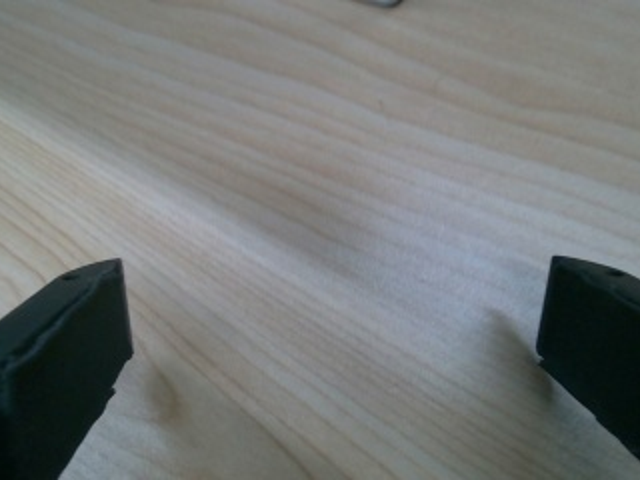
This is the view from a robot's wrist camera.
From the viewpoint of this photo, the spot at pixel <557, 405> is 10.5 cm away.
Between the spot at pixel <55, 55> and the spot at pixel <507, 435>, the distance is 18.7 cm.
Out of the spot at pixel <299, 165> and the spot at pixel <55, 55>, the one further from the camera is the spot at pixel <55, 55>.
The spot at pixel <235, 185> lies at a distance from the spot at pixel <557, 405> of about 10.1 cm.
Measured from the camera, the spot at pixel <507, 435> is 10.2 cm away.
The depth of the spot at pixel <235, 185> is 13.0 cm.
